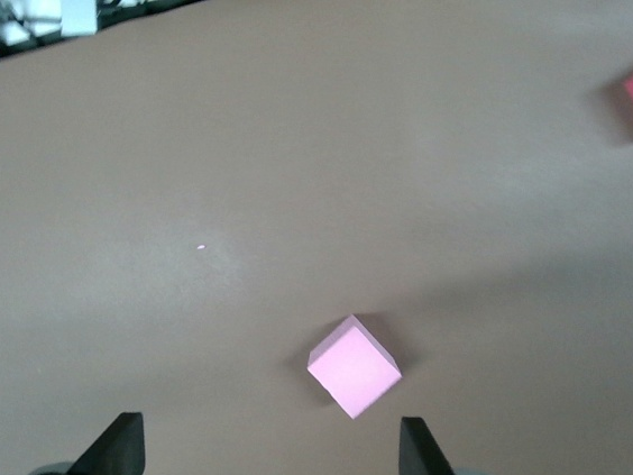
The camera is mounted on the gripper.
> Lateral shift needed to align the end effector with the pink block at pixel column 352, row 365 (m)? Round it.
Right: 0.06 metres
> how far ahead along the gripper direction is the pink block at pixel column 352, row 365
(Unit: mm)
223 millimetres
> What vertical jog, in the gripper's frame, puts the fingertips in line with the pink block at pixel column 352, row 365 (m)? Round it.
Down: 0.04 metres
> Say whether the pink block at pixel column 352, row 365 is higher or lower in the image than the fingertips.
Higher
